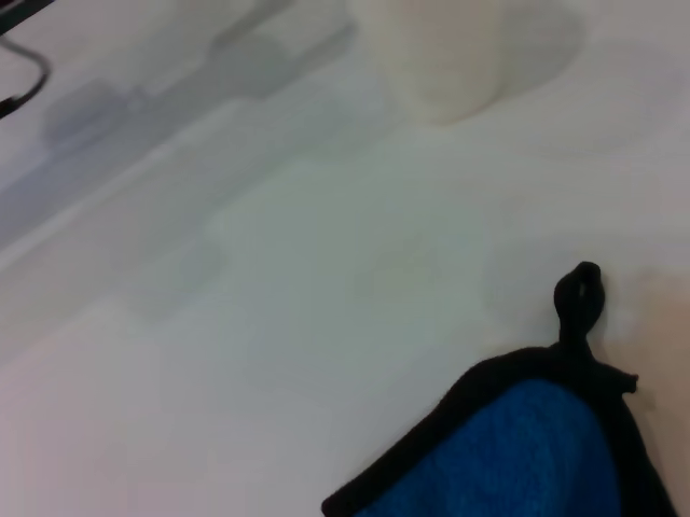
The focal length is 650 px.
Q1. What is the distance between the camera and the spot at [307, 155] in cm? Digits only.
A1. 30.7

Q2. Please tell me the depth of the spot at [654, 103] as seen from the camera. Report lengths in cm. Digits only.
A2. 25.2

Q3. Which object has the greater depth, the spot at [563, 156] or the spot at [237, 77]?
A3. spot at [237, 77]

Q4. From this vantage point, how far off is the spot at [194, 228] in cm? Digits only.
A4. 30.5

